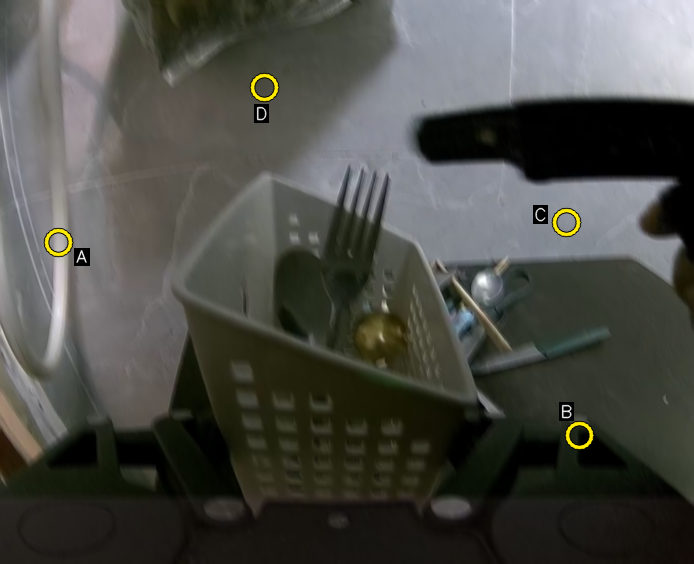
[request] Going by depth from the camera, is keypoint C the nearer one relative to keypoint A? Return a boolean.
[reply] False
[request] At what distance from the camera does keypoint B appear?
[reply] 7.7 centimetres
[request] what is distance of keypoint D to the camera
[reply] 36.1 centimetres
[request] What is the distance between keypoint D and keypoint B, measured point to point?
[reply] 39.8 centimetres
